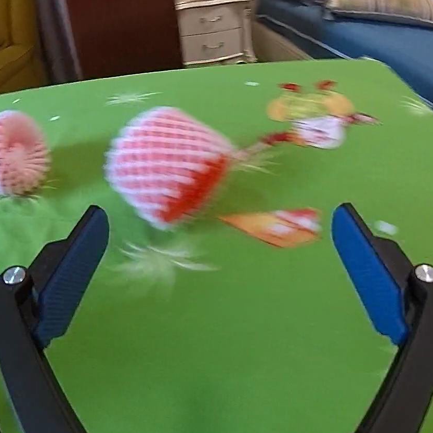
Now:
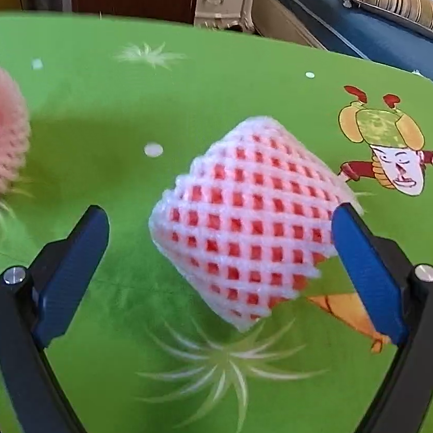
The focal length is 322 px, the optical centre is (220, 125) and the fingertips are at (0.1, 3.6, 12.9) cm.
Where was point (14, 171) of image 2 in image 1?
[43, 173]
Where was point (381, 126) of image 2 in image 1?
[305, 105]
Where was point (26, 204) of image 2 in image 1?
[52, 192]
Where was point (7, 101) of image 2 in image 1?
[32, 132]
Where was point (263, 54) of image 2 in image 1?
[215, 77]
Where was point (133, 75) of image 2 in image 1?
[119, 111]
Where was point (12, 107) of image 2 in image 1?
[36, 136]
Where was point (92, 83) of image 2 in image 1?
[92, 122]
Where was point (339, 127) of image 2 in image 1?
[264, 113]
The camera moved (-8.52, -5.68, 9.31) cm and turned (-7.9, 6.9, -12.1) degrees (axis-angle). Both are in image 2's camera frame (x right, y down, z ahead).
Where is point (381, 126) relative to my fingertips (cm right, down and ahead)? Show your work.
Match in image 1: (305, 105)
Lens distortion: too large to triangulate
Depth ≈ 27.6 cm
Right of the camera ≈ 15.1 cm
Down from the camera ≈ 0.1 cm
From the fingertips = (right, down, depth) - fingertips = (15.1, 0.1, 27.6) - (0.1, 3.6, 12.9) = (15.0, -3.5, 14.7) cm
Is that point where the fingertips would close? no
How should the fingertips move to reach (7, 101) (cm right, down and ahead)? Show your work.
Match in image 1: (32, 132)
Lens distortion: too large to triangulate
Depth ≈ 15.4 cm
Right of the camera ≈ -12.2 cm
Down from the camera ≈ -1.4 cm
From the fingertips = (right, down, depth) - fingertips = (-12.2, -1.4, 15.4) - (0.1, 3.6, 12.9) = (-12.3, -5.0, 2.5) cm
Is that point where the fingertips would close? no
